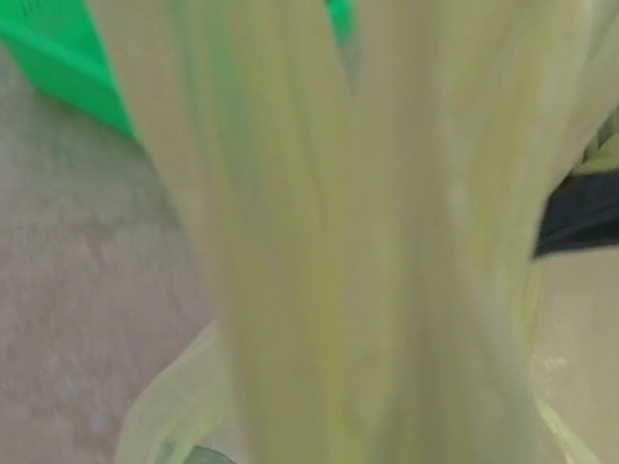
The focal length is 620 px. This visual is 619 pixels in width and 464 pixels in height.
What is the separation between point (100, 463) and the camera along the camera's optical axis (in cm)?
35.6

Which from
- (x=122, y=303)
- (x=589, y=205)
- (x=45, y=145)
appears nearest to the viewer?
(x=589, y=205)

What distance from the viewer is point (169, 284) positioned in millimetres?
425

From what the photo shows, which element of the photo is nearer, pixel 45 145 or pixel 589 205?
pixel 589 205

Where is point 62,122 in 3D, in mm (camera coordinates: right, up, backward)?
(-196, 89, -508)

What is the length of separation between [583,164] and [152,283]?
0.380 metres

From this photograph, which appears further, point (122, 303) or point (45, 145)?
point (45, 145)

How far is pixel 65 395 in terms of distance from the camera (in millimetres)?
378

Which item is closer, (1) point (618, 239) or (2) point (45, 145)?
(1) point (618, 239)

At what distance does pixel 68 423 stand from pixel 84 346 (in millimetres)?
47

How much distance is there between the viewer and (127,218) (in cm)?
45.6

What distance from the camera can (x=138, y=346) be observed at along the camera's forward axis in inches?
15.66

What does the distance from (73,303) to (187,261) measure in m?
0.075

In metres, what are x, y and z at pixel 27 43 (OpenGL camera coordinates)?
(-0.187, 0.126, -0.421)

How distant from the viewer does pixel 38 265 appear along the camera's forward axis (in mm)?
428

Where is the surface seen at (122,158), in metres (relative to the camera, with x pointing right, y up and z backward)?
(-0.143, 0.057, -0.489)

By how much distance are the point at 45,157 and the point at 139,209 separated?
0.090 meters

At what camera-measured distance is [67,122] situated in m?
0.508

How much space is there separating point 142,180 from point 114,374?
0.503 ft

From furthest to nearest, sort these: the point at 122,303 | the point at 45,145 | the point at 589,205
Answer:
the point at 45,145
the point at 122,303
the point at 589,205

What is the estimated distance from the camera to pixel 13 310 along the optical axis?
0.408m

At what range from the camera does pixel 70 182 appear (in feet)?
1.546

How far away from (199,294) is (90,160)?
0.148 metres
